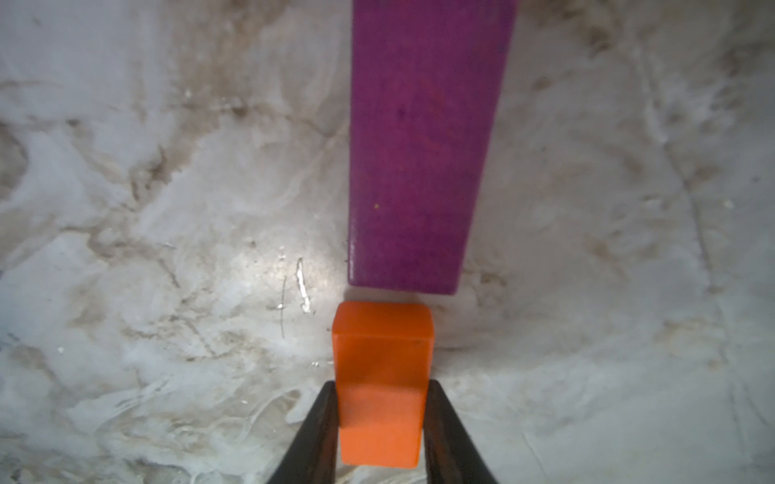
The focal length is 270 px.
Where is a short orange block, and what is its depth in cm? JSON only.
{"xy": [383, 333], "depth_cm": 7.7}
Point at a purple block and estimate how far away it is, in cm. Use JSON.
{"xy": [429, 47], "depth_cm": 4.9}
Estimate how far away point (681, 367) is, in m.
0.092
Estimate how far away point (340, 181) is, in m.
0.074
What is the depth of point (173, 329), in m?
0.101
